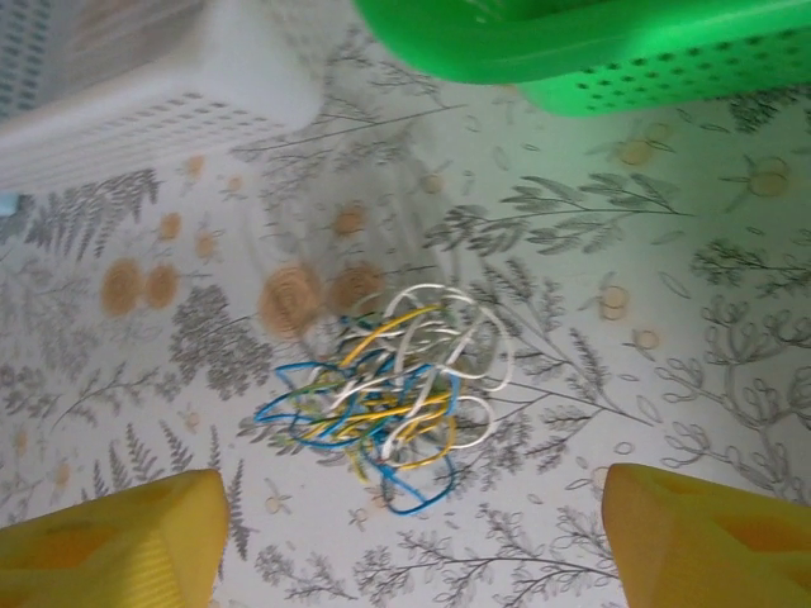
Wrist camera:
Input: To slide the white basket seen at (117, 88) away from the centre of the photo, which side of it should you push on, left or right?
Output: Right
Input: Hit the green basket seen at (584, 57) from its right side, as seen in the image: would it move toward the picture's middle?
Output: Yes
